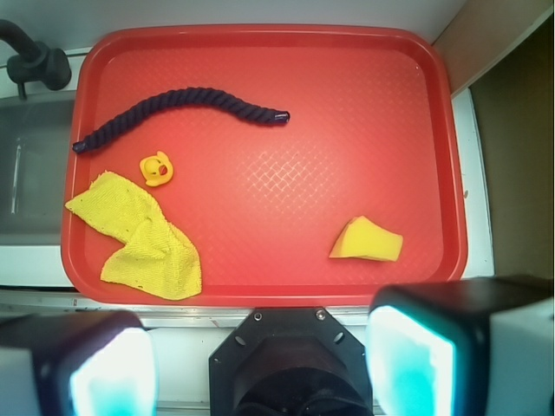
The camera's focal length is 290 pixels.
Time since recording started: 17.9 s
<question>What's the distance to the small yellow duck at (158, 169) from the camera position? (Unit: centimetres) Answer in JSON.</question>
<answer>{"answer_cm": 30}</answer>
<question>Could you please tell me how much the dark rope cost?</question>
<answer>Sorry, I can't tell from the photo.</answer>
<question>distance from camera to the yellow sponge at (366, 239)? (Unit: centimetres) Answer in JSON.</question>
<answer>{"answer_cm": 29}</answer>
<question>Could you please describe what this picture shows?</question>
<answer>A top-down view shows a red tray holding a dark twisted rope, a small yellow duck, a yellow cloth and a yellow sponge-like block, with parts of a gripper at the bottom edge.</answer>
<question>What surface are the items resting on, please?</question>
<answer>A red plastic tray.</answer>
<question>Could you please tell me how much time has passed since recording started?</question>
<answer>17.9 seconds.</answer>
